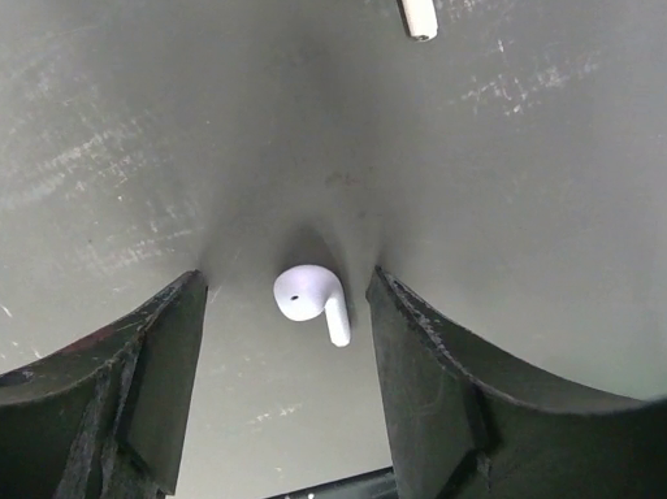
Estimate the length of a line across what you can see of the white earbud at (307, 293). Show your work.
Actual span ≈ 2.4 cm
Opposite edges: (278, 277), (347, 316)
Span in the image = sqrt((347 - 278)^2 + (316 - 277)^2) = 79 px
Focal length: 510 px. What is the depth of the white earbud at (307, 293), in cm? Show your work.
Distance = focal length * actual span / span in the image = 510 * 2.4 / 79 = 15.5 cm
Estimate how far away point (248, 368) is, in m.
0.17
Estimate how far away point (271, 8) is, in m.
0.12
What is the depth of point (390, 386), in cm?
11.8
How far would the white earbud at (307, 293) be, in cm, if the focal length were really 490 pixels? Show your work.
Distance = focal length * actual span / span in the image = 490 * 2.4 / 79 = 14.9 cm
